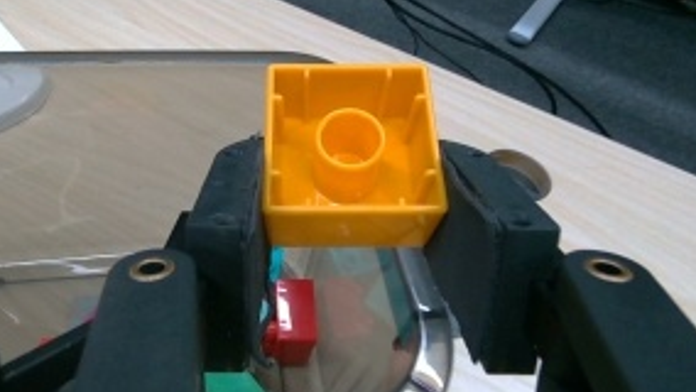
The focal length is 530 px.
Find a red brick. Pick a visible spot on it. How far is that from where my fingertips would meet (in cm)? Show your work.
Where the fingertips would meet: at (344, 187), depth ≈ 11.2 cm
Red brick: at (290, 322), depth ≈ 25.0 cm
Forward = object depth - fingertip depth = 25.0 - 11.2 = 13.8 cm
Right of the fingertips ≈ -1.4 cm
Down from the fingertips ≈ 7.4 cm
Straight-line distance = √(forward² + right² + down²) = √(13.8² + (-1.4)² + 7.4²) = 15.7 cm
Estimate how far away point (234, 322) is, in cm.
7.6
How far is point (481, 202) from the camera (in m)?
0.08
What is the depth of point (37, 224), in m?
0.28
